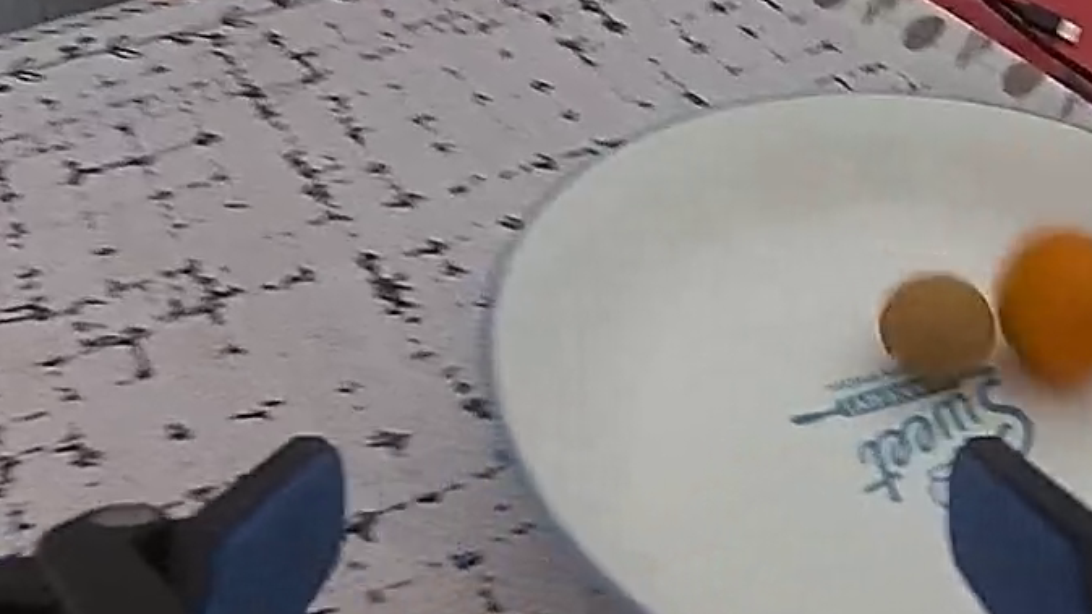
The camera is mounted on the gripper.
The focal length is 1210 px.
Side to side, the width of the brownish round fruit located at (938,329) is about 1 inch.
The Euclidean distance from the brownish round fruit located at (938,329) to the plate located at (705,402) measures 2 inches.
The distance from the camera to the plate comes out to 11 inches.
